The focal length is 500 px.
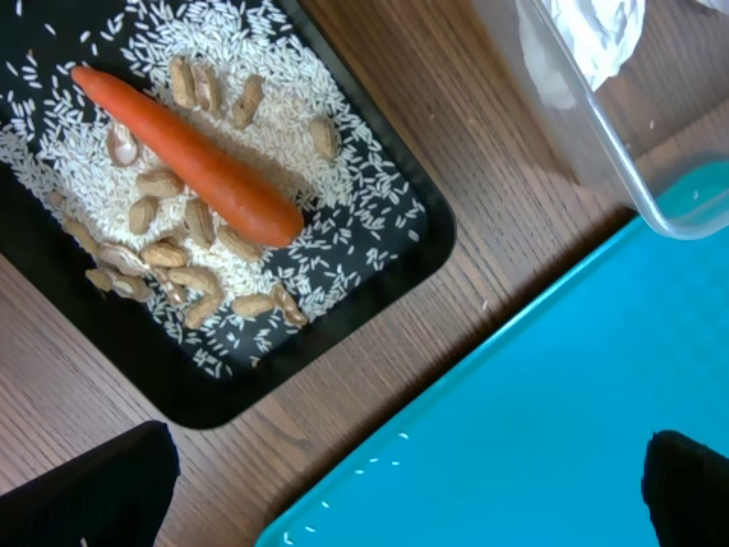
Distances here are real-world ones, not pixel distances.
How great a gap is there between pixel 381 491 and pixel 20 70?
31.5 centimetres

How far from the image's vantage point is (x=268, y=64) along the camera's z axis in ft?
0.854

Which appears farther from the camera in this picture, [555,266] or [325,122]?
[555,266]

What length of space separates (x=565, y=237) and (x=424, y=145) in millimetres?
99

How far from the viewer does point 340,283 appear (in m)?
0.290

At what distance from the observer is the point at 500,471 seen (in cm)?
31.7

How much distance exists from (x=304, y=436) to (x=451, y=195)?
0.178 meters

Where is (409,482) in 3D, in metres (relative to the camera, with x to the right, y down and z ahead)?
(0.030, 0.137, 0.322)

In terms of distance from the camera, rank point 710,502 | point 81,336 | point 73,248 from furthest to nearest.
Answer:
point 81,336
point 73,248
point 710,502

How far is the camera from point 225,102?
263 millimetres

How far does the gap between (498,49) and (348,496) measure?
0.287 meters

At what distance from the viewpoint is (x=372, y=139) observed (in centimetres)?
26.8

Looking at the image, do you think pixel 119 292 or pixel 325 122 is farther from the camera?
pixel 119 292

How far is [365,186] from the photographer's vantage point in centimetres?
27.5

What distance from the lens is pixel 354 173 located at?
0.273 metres

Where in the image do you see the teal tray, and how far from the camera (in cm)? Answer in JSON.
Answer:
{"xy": [655, 366], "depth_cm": 29.6}

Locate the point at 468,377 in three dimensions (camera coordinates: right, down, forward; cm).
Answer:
(6.5, 6.5, 30.2)

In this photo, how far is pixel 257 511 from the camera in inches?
13.20
